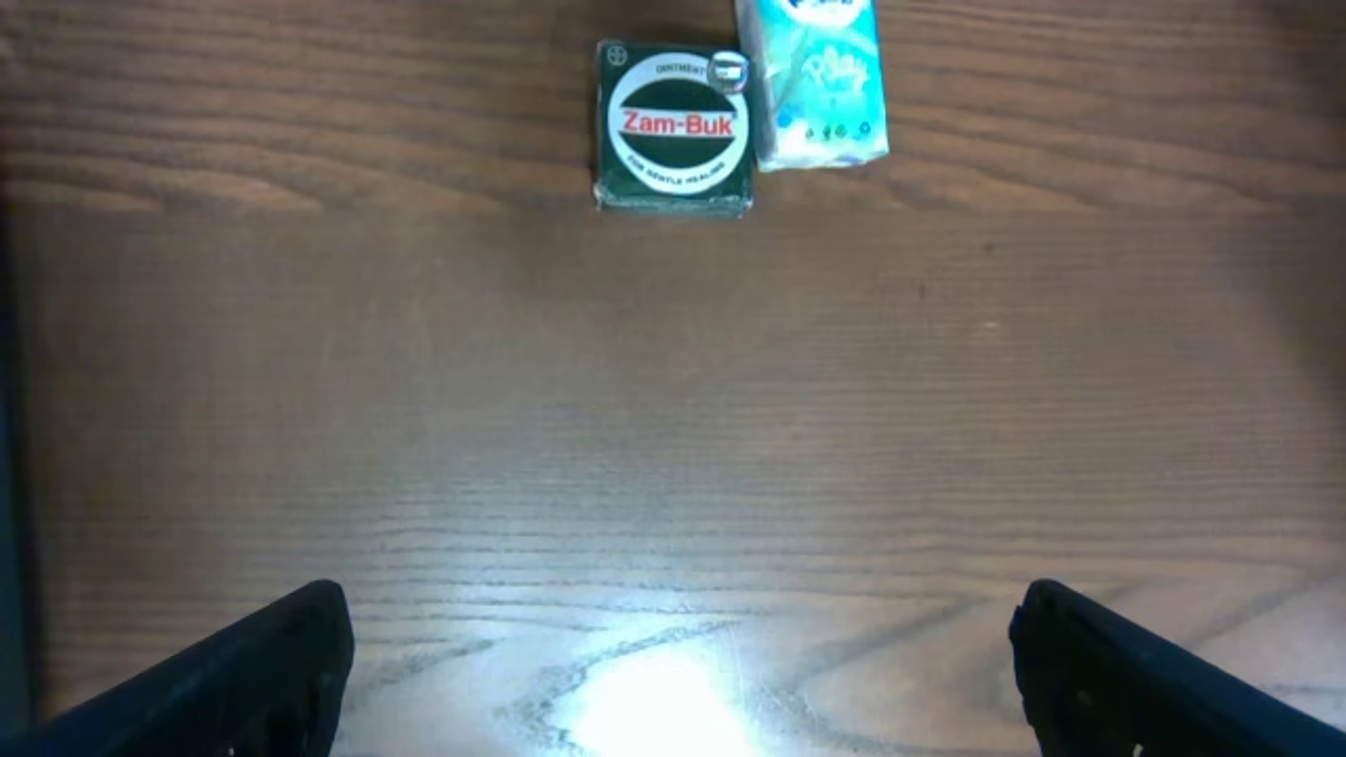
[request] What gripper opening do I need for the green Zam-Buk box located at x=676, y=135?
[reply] Roughly 6.0 cm
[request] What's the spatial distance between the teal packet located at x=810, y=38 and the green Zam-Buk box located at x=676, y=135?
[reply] Roughly 6.5 cm
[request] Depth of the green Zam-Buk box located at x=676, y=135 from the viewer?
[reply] Roughly 27.0 cm
